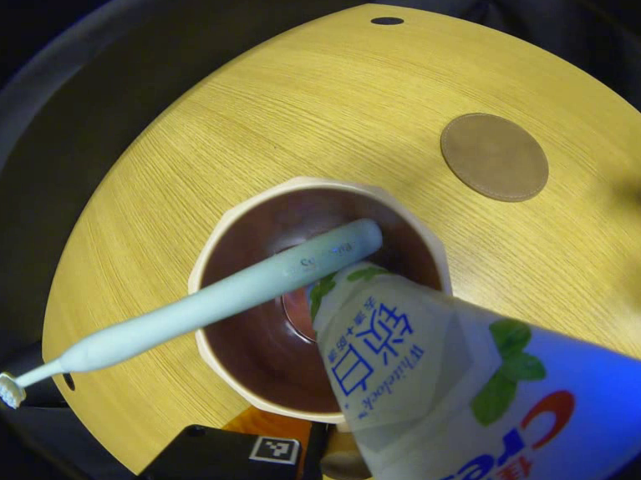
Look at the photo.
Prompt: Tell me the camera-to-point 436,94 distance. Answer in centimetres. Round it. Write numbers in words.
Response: twenty centimetres

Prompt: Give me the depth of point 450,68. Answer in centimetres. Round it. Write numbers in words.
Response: twenty-one centimetres

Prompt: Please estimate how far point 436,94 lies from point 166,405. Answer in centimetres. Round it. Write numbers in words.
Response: forty-four centimetres

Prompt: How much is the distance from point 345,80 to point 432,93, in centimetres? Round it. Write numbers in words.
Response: nine centimetres

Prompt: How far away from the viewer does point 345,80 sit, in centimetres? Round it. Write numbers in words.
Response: twenty-two centimetres

